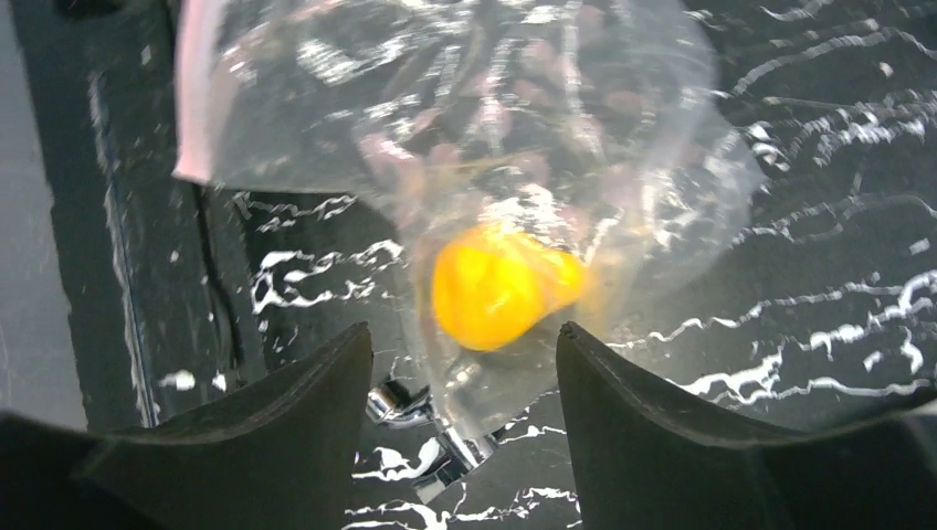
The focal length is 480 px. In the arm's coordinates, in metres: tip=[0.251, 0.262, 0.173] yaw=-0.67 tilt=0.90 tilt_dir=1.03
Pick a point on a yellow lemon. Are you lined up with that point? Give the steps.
Yellow lemon: at (505, 281)
Spot straight below the gripper: (493, 310)
Offset right in the picture ≈ 0.005 m
Offset up in the picture ≈ 0.014 m
Picture right, in the arm's axes = (cos(yaw), sin(yaw)) = (cos(-0.67), sin(-0.67)) = (0.784, -0.621)
Picture up, in the arm's axes = (-sin(yaw), cos(yaw)) = (0.621, 0.784)
Move = offset right * picture right + offset up * picture up = 0.005 * (0.784, -0.621) + 0.014 * (0.621, 0.784) = (0.013, 0.008) m
Goal = tip + move = (0.251, 0.262) + (0.013, 0.008) = (0.264, 0.270) m
Length of the move = sqrt(0.013^2 + 0.008^2) = 0.015 m
Lined up (within 0.02 m)? 0.015 < 0.02, so yes
